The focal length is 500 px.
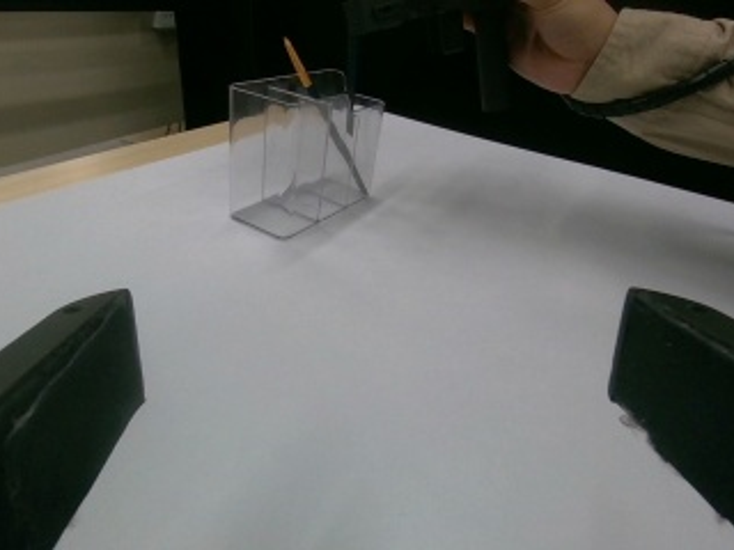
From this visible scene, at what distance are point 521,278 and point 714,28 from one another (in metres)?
0.214

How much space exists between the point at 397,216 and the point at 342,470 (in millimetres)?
262

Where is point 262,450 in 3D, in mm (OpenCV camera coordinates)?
(-45, 76, 211)

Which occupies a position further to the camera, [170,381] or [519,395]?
[519,395]

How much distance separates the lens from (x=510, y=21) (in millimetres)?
393

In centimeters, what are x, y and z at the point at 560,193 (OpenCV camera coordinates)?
(20.0, -8.5, 53.6)

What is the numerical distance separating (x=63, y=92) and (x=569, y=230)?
1525 millimetres

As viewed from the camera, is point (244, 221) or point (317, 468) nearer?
point (317, 468)

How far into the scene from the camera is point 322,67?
1.317m

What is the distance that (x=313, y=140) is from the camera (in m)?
0.349

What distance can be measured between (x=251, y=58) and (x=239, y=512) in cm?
149.5

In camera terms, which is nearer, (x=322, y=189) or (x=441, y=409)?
(x=441, y=409)

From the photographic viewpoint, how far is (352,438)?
0.225m

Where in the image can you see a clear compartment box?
[280,173]

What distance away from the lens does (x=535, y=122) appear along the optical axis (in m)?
0.991

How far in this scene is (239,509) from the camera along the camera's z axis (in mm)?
186

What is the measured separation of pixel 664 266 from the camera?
42.1 centimetres

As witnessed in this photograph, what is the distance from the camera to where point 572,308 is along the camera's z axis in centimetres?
34.9
